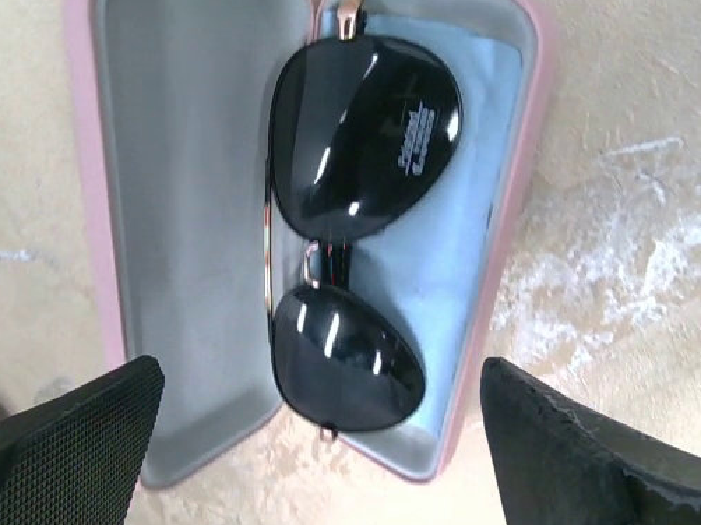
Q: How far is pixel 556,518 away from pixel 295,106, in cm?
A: 12.5cm
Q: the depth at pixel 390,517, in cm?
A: 25.8cm
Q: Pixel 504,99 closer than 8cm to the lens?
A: No
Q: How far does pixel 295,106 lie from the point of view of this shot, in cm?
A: 16.1cm
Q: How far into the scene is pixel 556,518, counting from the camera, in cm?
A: 9.5cm
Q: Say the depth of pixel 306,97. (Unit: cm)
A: 15.9cm
